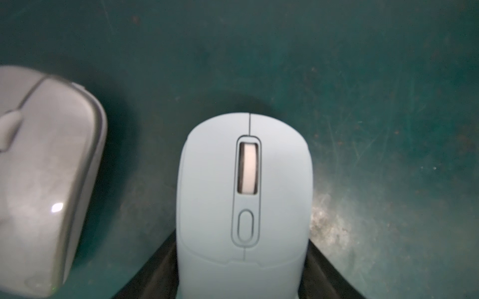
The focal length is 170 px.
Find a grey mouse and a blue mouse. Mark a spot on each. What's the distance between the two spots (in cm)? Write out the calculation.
Grey mouse: at (44, 181), depth ~ 6.9 cm
Blue mouse: at (245, 181), depth ~ 6.5 cm
Gap in the image plane ~ 8.3 cm
Depth gap = 6.9 - 6.5 = 0.4 cm
Straight-line distance = sqrt(gap in the image plane**2 + depth gap**2) = sqrt(8.3**2 + 0.4**2) = 8.3 cm
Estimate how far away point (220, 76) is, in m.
0.09
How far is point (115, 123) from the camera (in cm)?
9.0
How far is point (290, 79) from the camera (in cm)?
8.8
